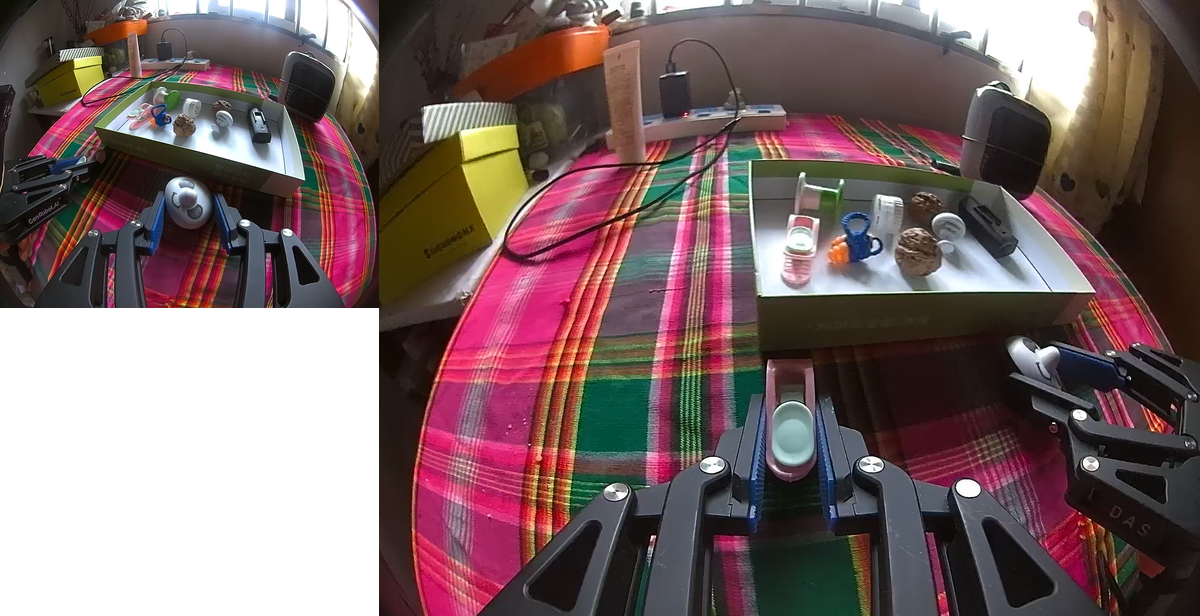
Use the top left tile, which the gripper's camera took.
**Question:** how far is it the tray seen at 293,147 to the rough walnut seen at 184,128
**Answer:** Roughly 13 centimeters

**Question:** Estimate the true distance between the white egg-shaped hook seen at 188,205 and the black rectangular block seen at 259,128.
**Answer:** Roughly 14 centimeters

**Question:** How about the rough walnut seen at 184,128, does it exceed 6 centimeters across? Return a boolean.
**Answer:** False

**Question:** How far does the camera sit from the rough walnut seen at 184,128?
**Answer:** Roughly 17 centimeters

